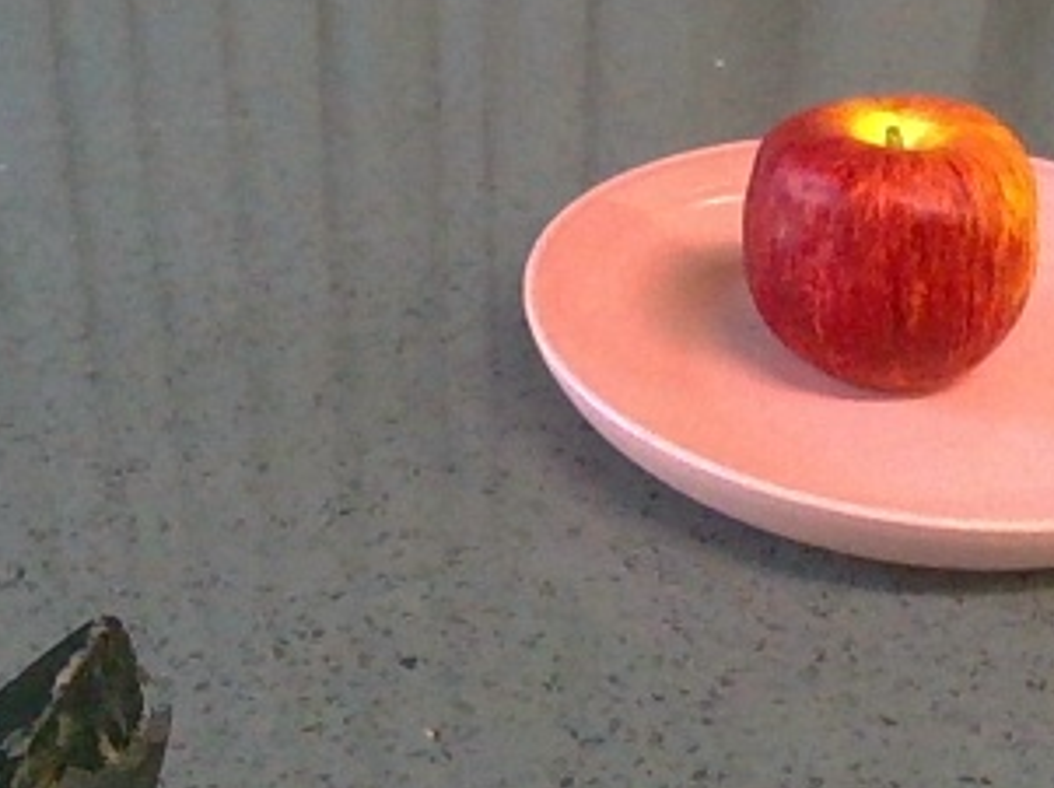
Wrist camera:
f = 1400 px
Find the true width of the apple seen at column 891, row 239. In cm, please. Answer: 6.8 centimeters
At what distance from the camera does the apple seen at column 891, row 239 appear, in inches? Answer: 12.2 inches
